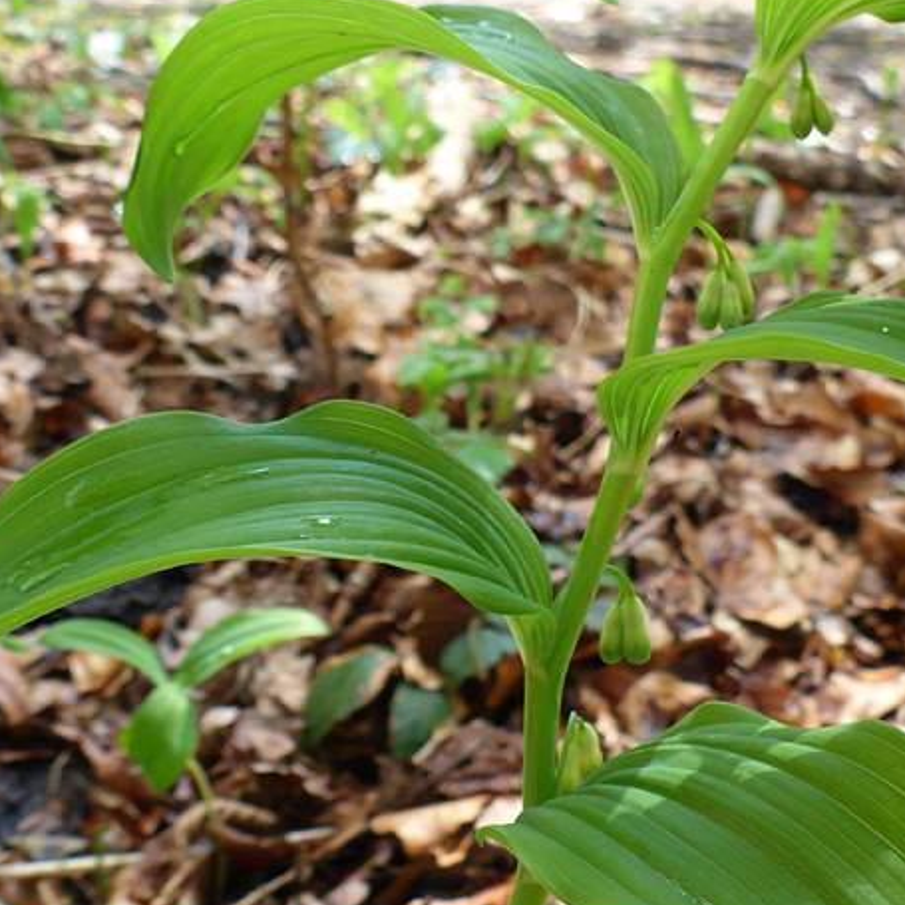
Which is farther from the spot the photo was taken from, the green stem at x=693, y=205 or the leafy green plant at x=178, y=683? leafy green plant
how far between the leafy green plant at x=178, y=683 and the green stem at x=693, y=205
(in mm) 237
